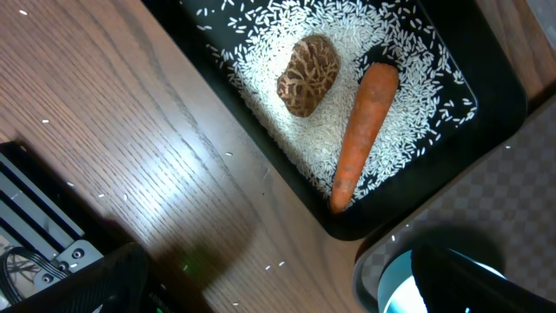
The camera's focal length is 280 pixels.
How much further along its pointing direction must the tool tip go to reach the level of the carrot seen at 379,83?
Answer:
It's 15.3 centimetres.
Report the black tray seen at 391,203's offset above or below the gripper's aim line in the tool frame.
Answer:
Shift 8.0 centimetres down.
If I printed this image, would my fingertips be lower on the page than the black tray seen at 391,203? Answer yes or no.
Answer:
Yes.
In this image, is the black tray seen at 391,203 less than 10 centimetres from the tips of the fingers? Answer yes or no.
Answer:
No.
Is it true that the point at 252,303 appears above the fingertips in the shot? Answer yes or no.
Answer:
No.
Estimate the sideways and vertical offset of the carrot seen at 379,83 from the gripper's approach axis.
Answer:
Go 7.8 centimetres to the right and 2.7 centimetres up.
